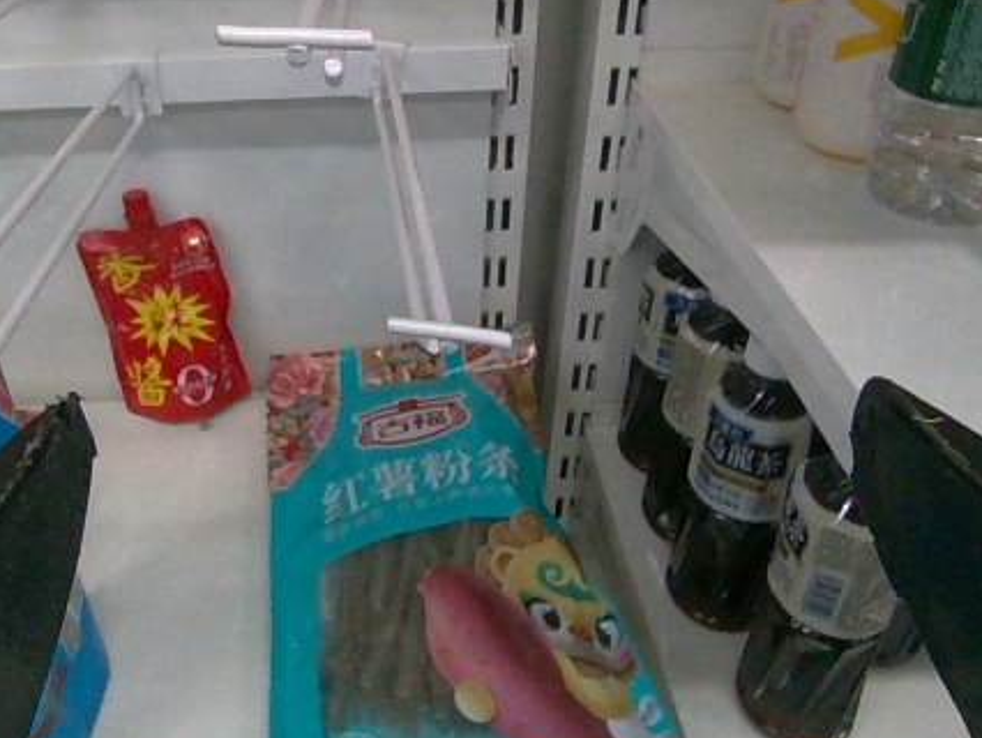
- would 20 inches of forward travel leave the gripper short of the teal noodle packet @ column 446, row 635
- no
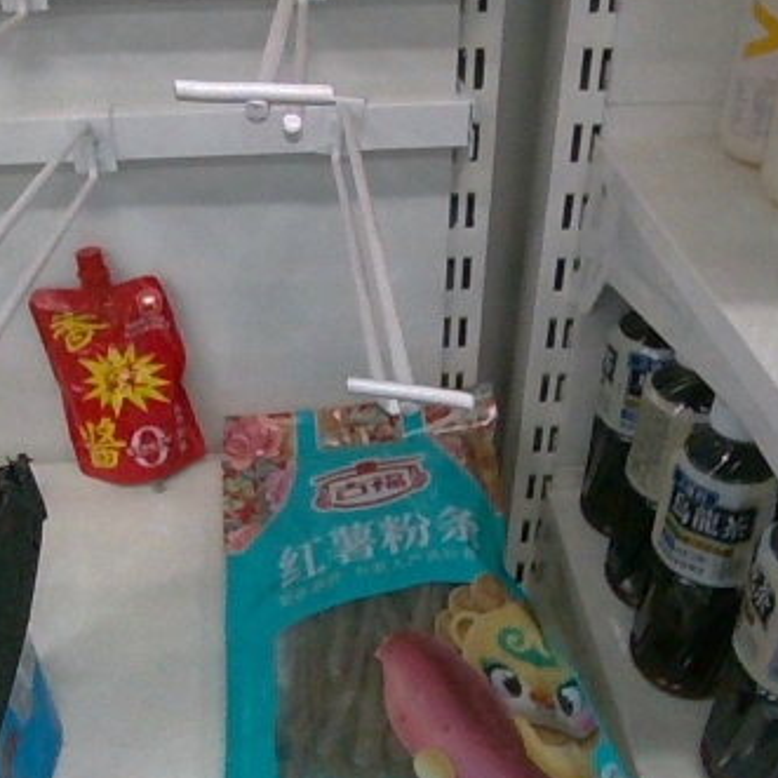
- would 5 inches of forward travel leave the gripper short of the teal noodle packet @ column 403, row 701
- yes
